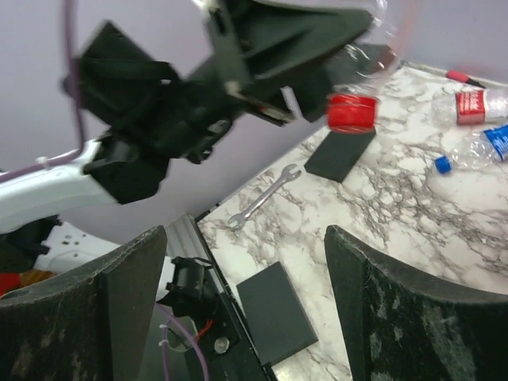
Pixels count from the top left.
What is the remaining forward travel for the fingers to reach the red cap at column 352, row 113, in inches? Digits only.
3.2

Where's the red cap at column 352, row 113 relative to the claw, left or right?
right

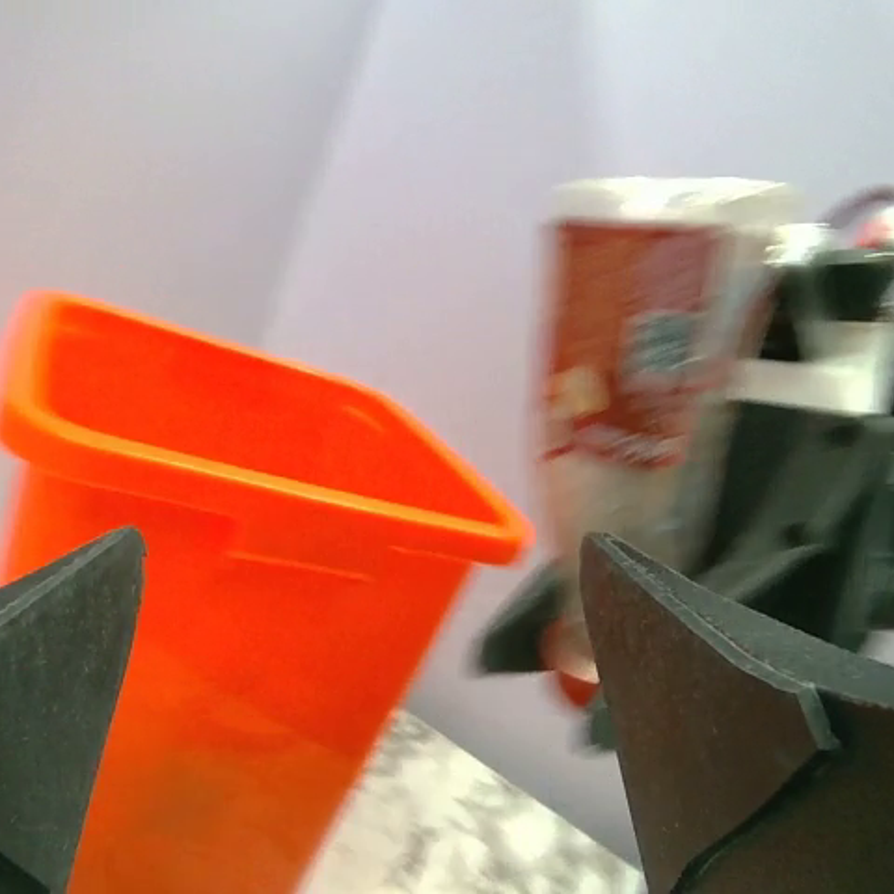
What is the remaining forward travel for the fingers to reach the orange bin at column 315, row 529, in inches? Digits only.
4.9

Where's the orange bin relative to the claw, left or right?
left

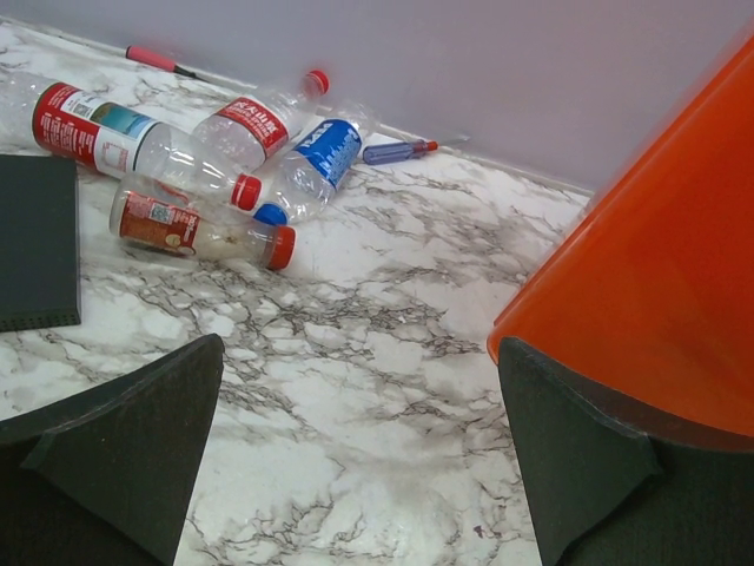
What is the remaining forward travel for the fingers to reach the blue label at column 331, row 147, in inches? Digits only.
14.3

Where's the blue label at column 331, row 147 relative to the claw, left or right?
left

